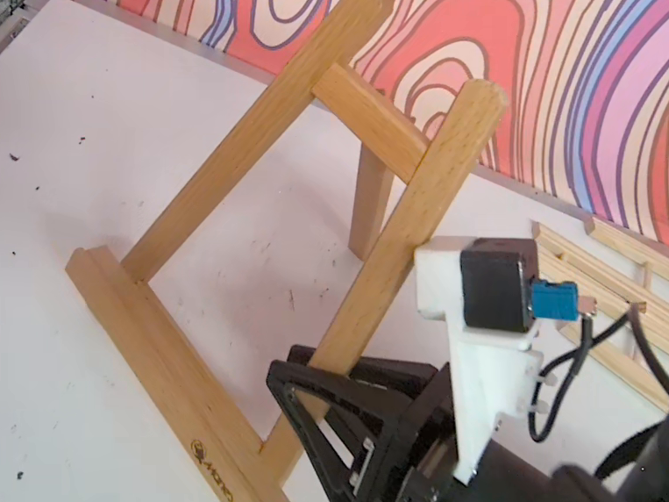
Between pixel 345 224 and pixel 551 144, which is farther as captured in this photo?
pixel 551 144

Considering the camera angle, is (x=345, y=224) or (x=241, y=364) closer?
(x=241, y=364)

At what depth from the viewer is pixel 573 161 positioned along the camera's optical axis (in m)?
0.643

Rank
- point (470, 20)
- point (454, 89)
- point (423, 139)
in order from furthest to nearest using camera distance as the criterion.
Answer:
point (454, 89) → point (470, 20) → point (423, 139)

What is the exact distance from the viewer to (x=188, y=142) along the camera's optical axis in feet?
1.654

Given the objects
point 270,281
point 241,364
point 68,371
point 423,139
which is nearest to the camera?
point 423,139

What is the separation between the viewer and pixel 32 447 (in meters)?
0.347

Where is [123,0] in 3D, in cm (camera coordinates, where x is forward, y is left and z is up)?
(57.4, 22.4, 24.9)

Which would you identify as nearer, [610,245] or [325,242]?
[325,242]

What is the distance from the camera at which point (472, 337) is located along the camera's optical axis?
0.878 ft

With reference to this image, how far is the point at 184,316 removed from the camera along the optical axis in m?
0.424

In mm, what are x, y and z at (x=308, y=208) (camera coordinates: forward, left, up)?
(518, 25, 37)

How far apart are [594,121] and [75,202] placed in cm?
49.3

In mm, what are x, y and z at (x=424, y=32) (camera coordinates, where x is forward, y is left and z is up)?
(559, -85, 197)

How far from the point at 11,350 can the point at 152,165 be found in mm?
179

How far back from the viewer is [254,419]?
1.342 ft

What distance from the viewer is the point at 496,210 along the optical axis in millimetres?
606

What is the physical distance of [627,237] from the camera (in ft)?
2.098

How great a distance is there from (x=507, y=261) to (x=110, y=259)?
0.851 feet

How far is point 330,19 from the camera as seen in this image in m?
0.295

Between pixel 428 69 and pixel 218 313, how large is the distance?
1.035 feet

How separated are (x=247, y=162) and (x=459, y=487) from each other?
18.0 cm

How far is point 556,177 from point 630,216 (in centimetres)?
9.3
